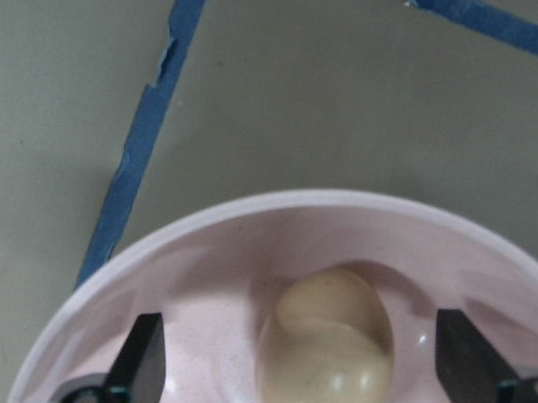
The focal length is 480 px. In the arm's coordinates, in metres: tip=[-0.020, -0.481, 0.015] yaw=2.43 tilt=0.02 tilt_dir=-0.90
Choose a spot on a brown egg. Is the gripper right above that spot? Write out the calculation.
Brown egg: at (324, 341)
Spot straight below the gripper: (296, 327)
Offset right in the picture ≈ 0.007 m
Offset up in the picture ≈ 0.004 m
Picture right, in the arm's axes = (cos(yaw), sin(yaw)) = (cos(2.43), sin(2.43)) = (-0.757, 0.653)
Picture up, in the arm's axes = (-sin(yaw), cos(yaw)) = (-0.653, -0.757)
Move = offset right × picture right + offset up × picture up = 0.007 × (-0.757, 0.653) + 0.004 × (-0.653, -0.757) = (-0.008, 0.002) m
Goal = tip + move = (-0.020, -0.481) + (-0.008, 0.002) = (-0.028, -0.479) m
Distance to move = √((-0.008)² + 0.002²) = 0.008 m
Lined up (within 0.02 m)? 0.008 < 0.02, so yes
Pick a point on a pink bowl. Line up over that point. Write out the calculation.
Pink bowl: at (214, 256)
Spot straight below the gripper: (296, 327)
Offset right in the picture ≈ -0.027 m
Offset up in the picture ≈ 0.023 m
Picture right, in the arm's axes = (cos(yaw), sin(yaw)) = (cos(2.43), sin(2.43)) = (-0.757, 0.653)
Picture up, in the arm's axes = (-sin(yaw), cos(yaw)) = (-0.653, -0.757)
Move = offset right × picture right + offset up × picture up = -0.027 × (-0.757, 0.653) + 0.023 × (-0.653, -0.757) = (0.005, -0.035) m
Goal = tip + move = (-0.020, -0.481) + (0.005, -0.035) = (-0.015, -0.516) m
Distance to move = √(0.005² + (-0.035)²) = 0.035 m
Lined up before the move (within 0.02 m)? 0.035 ≥ 0.02, so no
